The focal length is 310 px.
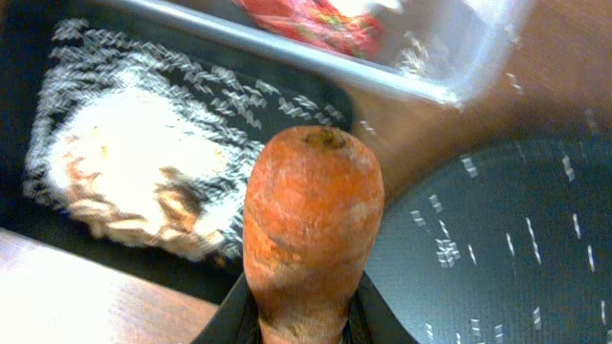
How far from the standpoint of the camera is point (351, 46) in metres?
0.257

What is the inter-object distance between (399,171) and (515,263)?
0.425ft

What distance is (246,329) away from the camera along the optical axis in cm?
6.4

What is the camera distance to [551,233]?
0.264 metres

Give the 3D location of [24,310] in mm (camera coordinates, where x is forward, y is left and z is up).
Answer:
(287, 262, -128)

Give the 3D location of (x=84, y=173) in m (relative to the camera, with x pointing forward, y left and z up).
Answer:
(0.265, 0.191, -0.001)

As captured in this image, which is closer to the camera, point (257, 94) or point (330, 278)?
point (330, 278)

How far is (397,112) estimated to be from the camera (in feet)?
0.861

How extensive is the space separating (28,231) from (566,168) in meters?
0.468

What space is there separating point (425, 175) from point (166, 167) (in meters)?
0.220

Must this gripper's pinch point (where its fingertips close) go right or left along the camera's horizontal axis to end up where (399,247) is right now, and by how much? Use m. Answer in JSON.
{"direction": "right", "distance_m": 0.081}

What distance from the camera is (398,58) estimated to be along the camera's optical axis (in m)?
0.257

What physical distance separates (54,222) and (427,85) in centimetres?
34.5

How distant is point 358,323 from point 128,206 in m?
0.256

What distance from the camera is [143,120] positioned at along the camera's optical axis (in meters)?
0.263

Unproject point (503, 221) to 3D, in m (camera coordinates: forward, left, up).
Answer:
(0.264, -0.169, -0.042)

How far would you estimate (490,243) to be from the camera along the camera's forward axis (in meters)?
0.266

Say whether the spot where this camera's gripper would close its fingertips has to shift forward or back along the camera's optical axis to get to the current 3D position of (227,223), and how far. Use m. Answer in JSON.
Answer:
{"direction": "forward", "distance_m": 0.175}

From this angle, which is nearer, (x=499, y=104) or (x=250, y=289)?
(x=250, y=289)

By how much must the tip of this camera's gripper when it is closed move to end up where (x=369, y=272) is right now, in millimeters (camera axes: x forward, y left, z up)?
(177, -56, -54)

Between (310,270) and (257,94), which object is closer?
(310,270)

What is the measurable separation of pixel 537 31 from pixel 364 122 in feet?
0.527

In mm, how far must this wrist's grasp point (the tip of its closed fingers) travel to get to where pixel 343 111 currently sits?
191

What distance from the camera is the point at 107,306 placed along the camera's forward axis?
286 mm

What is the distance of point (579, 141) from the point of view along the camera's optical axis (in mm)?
258
